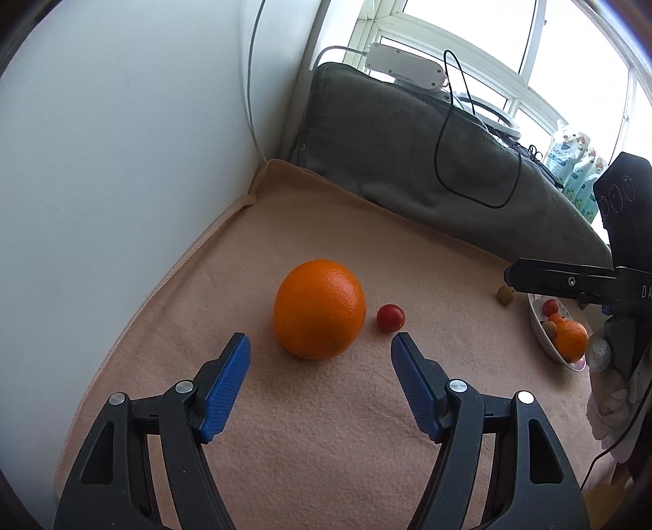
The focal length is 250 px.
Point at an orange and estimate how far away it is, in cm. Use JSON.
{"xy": [320, 306], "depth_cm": 14.6}
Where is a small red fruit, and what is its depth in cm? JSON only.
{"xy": [390, 317], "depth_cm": 19.9}
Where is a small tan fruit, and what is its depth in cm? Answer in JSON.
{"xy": [505, 295], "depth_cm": 28.6}
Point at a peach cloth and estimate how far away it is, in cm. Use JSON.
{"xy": [320, 446], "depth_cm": 12.3}
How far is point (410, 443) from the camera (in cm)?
13.5
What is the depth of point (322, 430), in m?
0.132
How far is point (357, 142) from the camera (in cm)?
32.0
